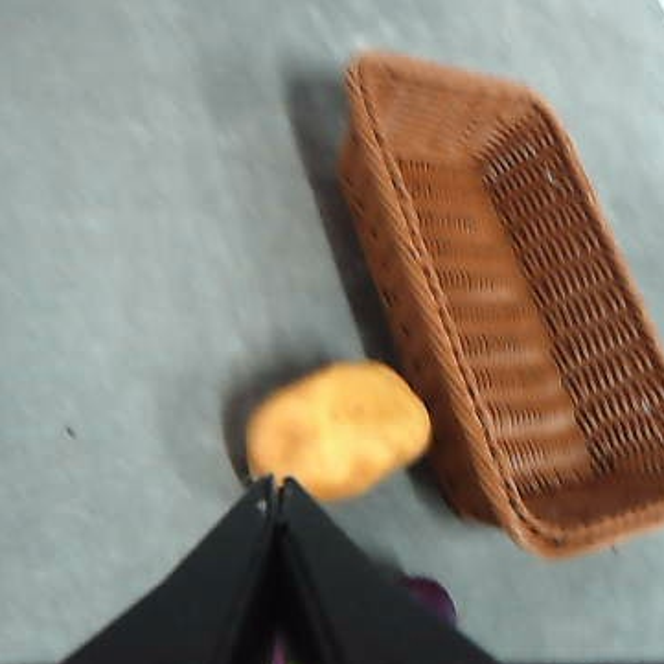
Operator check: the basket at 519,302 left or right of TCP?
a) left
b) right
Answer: b
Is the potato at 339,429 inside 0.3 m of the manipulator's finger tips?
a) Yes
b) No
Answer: a
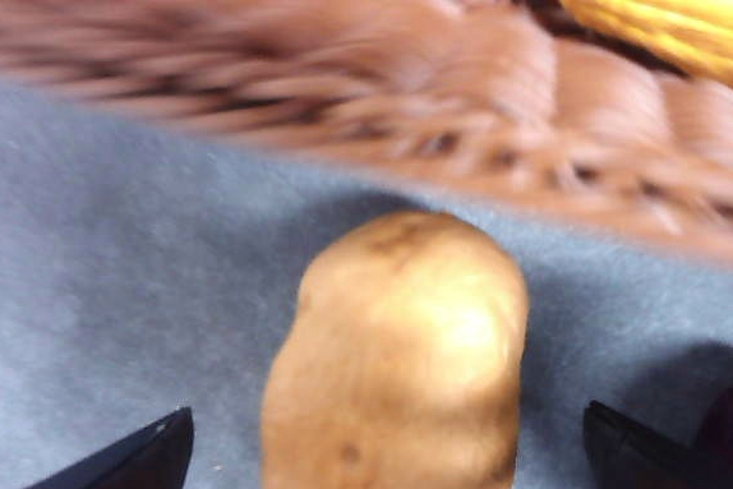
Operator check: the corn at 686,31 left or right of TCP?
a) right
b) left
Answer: a
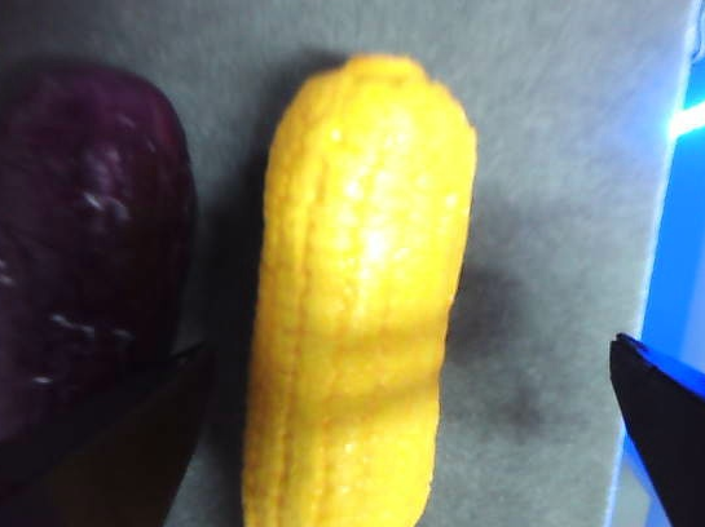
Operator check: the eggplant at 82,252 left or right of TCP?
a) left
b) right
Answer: a
